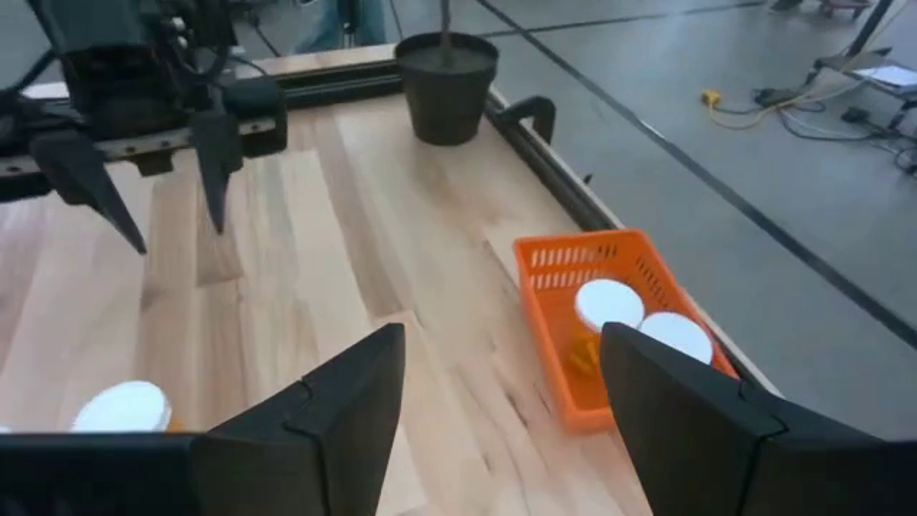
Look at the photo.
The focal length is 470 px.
Q1. Can you tell how far the black pot at column 444, row 86 is from the camera?
A) 0.20 m
B) 0.50 m
C) 0.79 m
D) 0.31 m
A1. B

Q2. What's the along-axis gap between the gripper tips and the white cap at column 666, row 327?
A) 0.11 m
B) 0.17 m
A2. B

Q3. Find the gripper displacement, left-right and up-down in the camera view, that aligns it with the black pot at column 444, row 86.
A) 0.03 m right, 0.06 m down
B) 0.03 m right, 0.06 m up
C) 0.03 m left, 0.06 m up
D) 0.03 m left, 0.06 m down
A3. C

Q4. What's the along-axis gap between the gripper tips and the basket at column 562, row 260?
A) 0.14 m
B) 0.51 m
C) 0.98 m
D) 0.27 m
A4. D

Q5. The gripper must shift which way to line up with the white cap at column 666, row 327, left or right?
A) right
B) left
A5. A

